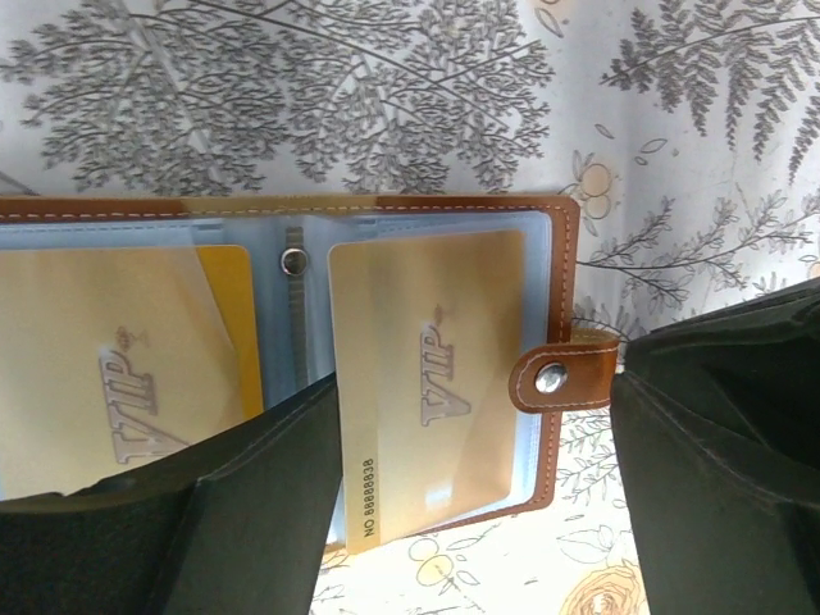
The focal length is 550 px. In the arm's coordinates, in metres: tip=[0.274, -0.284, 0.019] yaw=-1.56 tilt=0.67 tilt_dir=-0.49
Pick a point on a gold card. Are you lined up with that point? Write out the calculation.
Gold card: pixel (426, 347)
Spot straight below the gripper: (478, 377)
Error right in the image ~ -0.015 m
Error up in the image ~ 0.011 m
Image right, in the arm's axes = (cos(yaw), sin(yaw)) = (cos(-1.56), sin(-1.56)) = (0.011, -1.000)
Image up, in the arm's axes = (-sin(yaw), cos(yaw)) = (1.000, 0.011)
Move = error right * image right + error up * image up = -0.015 * (0.011, -1.000) + 0.011 * (1.000, 0.011) = (0.011, 0.015) m
Goal = tip + move = (0.274, -0.284) + (0.011, 0.015) = (0.285, -0.269) m
Distance to move = sqrt(0.011**2 + 0.015**2) = 0.019 m
Lined up (within 0.02 m)? 0.019 < 0.02, so yes
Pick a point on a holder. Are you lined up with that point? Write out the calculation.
Holder: pixel (569, 269)
Spot straight below the gripper: (478, 377)
Error right in the image ~ 0.034 m
Error up in the image ~ 0.026 m
Image right, in the arm's axes = (cos(yaw), sin(yaw)) = (cos(-1.56), sin(-1.56)) = (0.011, -1.000)
Image up, in the arm's axes = (-sin(yaw), cos(yaw)) = (1.000, 0.011)
Move = error right * image right + error up * image up = 0.034 * (0.011, -1.000) + 0.026 * (1.000, 0.011) = (0.026, -0.034) m
Goal = tip + move = (0.274, -0.284) + (0.026, -0.034) = (0.300, -0.318) m
Distance to move = sqrt(0.026**2 + (-0.034)**2) = 0.043 m
Lined up (within 0.02 m)? 0.043 >= 0.02, so no
